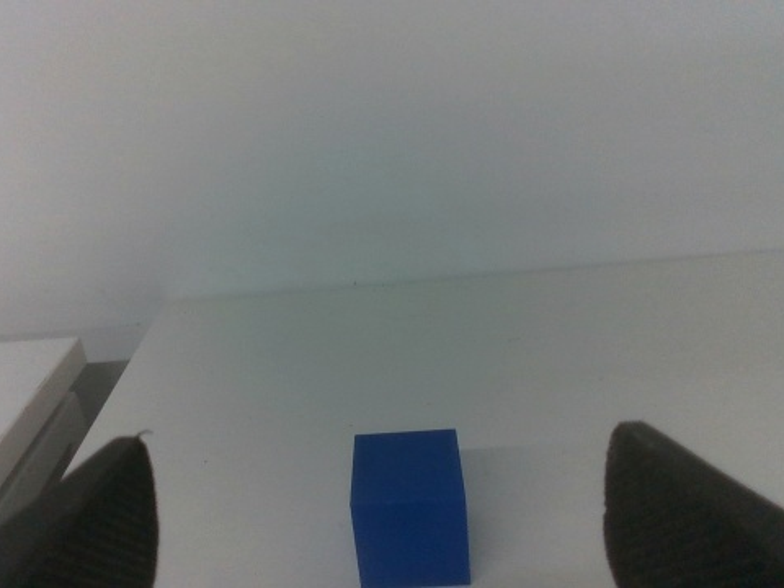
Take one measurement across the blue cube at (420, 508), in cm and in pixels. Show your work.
Actual span ≈ 4.7 cm
Endpoints: (352, 513), (464, 506)
Span in the image = √((464 − 352)² + (513 − 506)²) = 112 px
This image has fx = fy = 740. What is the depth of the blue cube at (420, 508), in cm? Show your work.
Distance from the camera = focal length × actual span / span in the image = 740 × 4.7 / 112 = 31.1 cm
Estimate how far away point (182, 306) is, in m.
0.636
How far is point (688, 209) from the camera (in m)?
0.598
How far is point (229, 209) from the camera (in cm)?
60.6
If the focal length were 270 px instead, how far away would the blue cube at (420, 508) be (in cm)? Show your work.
Distance from the camera = focal length × actual span / span in the image = 270 × 4.7 / 112 = 11.3 cm
